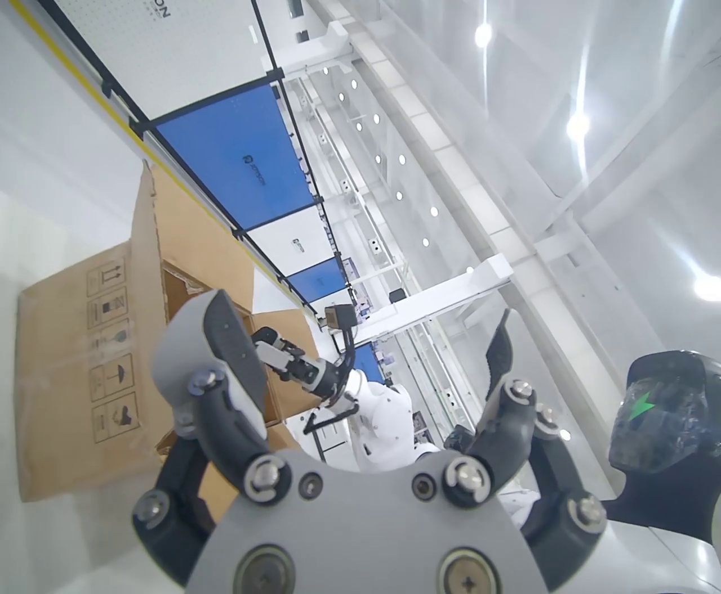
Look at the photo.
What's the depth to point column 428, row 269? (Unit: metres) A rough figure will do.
I'd say 7.0 metres.
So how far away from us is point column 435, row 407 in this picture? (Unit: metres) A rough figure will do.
I'd say 6.6 metres.
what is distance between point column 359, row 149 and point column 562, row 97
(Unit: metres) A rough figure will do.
Looks like 5.3 metres.
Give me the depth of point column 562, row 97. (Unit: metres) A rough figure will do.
I'd say 3.3 metres.
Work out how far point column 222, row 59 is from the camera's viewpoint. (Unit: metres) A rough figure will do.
It's 1.7 metres away.
